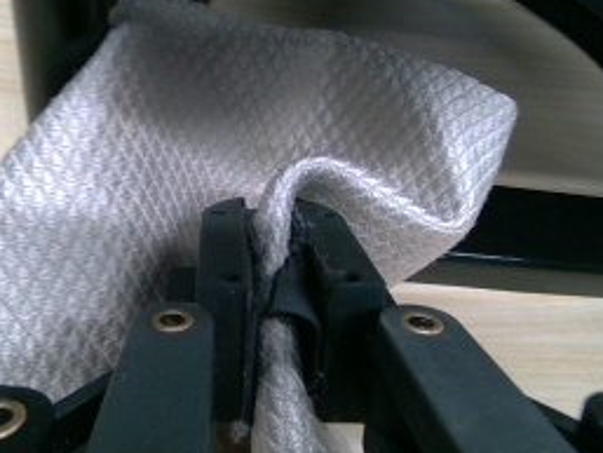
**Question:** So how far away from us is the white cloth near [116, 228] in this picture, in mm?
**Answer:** 102 millimeters

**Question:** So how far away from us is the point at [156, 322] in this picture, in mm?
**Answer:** 69 millimeters

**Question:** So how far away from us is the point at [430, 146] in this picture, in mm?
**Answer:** 113 millimeters

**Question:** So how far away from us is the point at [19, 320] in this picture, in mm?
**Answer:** 88 millimeters

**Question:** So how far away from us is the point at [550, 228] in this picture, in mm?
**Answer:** 161 millimeters

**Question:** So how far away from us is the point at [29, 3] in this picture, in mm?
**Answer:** 94 millimeters

